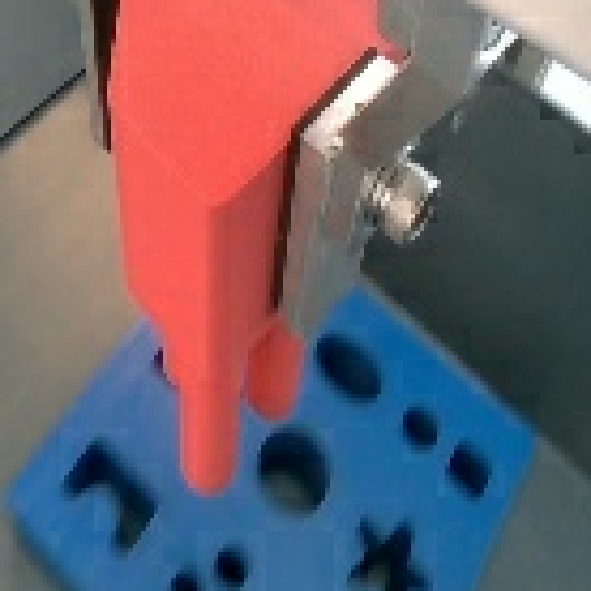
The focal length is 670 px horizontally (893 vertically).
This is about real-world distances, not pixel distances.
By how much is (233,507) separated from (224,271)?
28.2 centimetres

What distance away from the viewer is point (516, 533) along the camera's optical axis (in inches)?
18.00

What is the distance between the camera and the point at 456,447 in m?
0.423

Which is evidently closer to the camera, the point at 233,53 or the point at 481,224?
the point at 233,53

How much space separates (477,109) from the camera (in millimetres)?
432

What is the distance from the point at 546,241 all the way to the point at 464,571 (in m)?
0.160

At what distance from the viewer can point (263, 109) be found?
0.111 m

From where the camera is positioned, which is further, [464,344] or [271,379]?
[464,344]

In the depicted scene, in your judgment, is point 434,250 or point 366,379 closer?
point 366,379

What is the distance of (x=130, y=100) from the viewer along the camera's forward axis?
0.363 feet

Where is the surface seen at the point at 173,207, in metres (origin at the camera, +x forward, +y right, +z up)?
(0.110, -0.020, 0.011)

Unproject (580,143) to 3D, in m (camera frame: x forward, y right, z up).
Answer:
(0.404, 0.156, 0.063)

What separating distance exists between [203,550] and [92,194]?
0.256 m

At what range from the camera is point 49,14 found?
0.562 m

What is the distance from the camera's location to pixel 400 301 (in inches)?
20.71

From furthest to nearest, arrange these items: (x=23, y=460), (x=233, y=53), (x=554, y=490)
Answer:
(x=554, y=490), (x=23, y=460), (x=233, y=53)

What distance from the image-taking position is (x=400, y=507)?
396 mm

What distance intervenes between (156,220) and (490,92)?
0.348 metres

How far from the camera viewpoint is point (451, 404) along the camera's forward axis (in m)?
0.434

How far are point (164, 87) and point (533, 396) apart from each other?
423 mm

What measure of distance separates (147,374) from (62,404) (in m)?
0.079

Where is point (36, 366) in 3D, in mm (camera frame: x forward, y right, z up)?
(448, -182, -37)

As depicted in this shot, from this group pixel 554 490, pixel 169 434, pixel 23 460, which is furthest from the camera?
pixel 554 490
